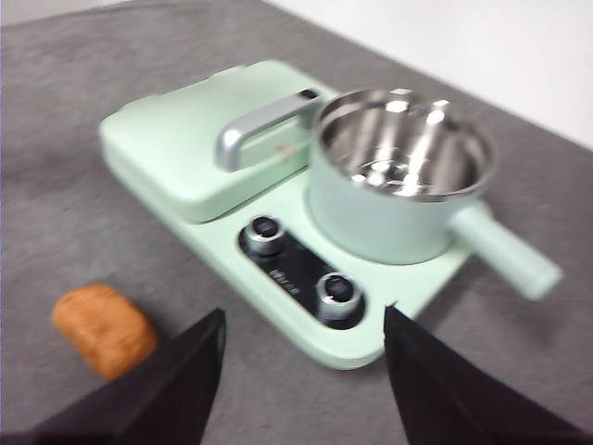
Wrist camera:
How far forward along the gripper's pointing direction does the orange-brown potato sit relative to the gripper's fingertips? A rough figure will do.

16 centimetres.

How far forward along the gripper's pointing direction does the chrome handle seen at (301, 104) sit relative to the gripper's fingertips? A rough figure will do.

32 centimetres.

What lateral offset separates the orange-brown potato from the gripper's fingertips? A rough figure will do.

Left by 14 centimetres.

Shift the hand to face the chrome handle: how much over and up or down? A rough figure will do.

Left by 0 centimetres, up by 3 centimetres.

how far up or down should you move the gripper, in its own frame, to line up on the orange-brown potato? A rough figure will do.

Down by 12 centimetres.

